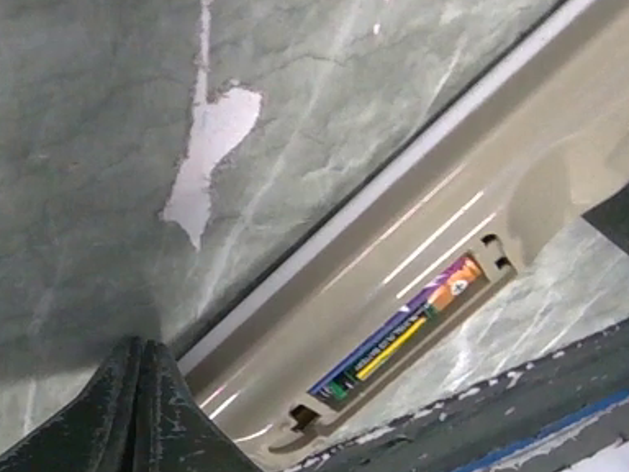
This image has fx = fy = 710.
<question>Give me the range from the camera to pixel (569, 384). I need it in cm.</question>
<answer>I'd say 31 cm.</answer>
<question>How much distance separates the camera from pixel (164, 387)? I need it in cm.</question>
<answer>Roughly 11 cm from the viewpoint.</answer>
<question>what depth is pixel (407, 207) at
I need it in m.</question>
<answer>I'd say 0.14 m.</answer>
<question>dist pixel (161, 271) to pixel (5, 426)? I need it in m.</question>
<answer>0.05 m</answer>
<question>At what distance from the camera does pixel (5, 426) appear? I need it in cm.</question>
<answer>Around 14 cm.</answer>
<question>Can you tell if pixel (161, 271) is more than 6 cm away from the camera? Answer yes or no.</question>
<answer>Yes.</answer>
